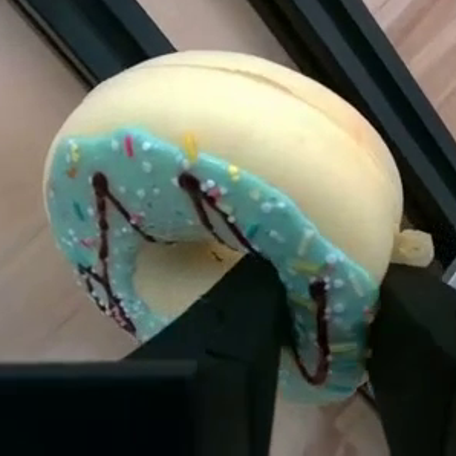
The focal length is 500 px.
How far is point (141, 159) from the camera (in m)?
0.08
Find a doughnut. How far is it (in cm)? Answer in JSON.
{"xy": [216, 162], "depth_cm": 7.9}
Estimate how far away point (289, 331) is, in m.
0.09
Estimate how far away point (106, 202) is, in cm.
9.2
